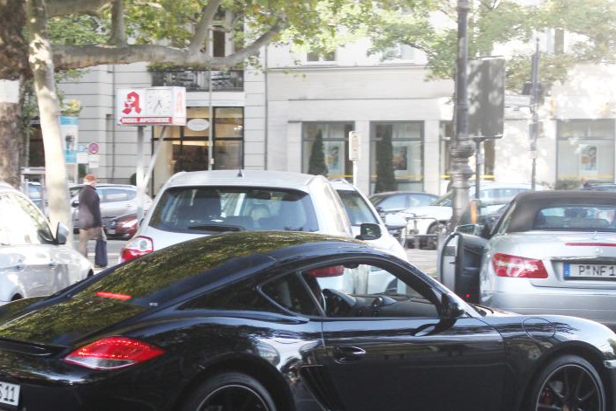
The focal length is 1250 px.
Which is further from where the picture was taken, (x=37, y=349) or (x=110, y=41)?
(x=110, y=41)

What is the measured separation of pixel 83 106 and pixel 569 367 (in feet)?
132

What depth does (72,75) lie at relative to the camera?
42385 millimetres

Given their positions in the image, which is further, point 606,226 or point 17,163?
point 17,163

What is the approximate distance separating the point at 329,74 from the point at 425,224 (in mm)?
18030

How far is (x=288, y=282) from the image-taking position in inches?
248

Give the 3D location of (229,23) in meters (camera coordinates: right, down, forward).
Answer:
(-1.86, -4.32, 29.84)

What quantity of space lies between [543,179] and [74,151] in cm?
2058

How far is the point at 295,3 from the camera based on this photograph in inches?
895

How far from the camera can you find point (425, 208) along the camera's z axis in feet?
106

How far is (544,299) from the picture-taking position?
11481 mm

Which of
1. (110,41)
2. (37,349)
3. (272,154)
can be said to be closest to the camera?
(37,349)

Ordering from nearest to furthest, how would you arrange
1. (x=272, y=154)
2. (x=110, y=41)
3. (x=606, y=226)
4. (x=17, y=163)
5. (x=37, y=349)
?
(x=37, y=349), (x=606, y=226), (x=17, y=163), (x=110, y=41), (x=272, y=154)

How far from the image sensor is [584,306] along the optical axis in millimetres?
11427

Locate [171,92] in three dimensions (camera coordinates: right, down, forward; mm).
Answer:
(-2295, -1894, 20969)

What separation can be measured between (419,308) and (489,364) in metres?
0.49

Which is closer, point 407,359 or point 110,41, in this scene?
point 407,359

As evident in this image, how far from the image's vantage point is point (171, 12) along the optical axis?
23.5m

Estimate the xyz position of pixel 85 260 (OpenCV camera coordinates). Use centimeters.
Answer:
(-208, 51, 1155)

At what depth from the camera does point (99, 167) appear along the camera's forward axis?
46.6 m

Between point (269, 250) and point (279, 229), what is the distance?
4.11 m

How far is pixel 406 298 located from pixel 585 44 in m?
39.7

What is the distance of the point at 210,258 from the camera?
21.0 ft
